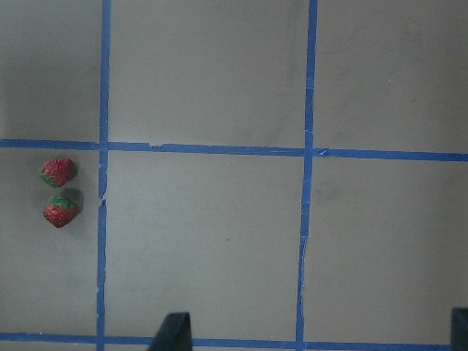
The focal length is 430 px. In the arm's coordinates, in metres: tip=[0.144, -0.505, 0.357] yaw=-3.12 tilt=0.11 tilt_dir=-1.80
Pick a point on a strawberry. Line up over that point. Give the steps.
Strawberry: at (56, 171)
Where the gripper would land: (291, 216)
Offset right in the picture ≈ -0.264 m
Offset up in the picture ≈ 0.061 m
Picture right, in the arm's axes = (cos(yaw), sin(yaw)) = (cos(-3.12), sin(-3.12)) = (-1.000, -0.022)
Picture up, in the arm's axes = (-sin(yaw), cos(yaw)) = (0.022, -1.000)
Move = offset right · picture right + offset up · picture up = -0.264 · (-1.000, -0.022) + 0.061 · (0.022, -1.000) = (0.265, -0.055) m
New position = tip + move = (0.144, -0.505) + (0.265, -0.055) = (0.409, -0.560) m
Distance to move = √(0.265² + (-0.055)²) = 0.271 m
Lined up before the move (within 0.02 m)? 0.271 ≥ 0.02, so no
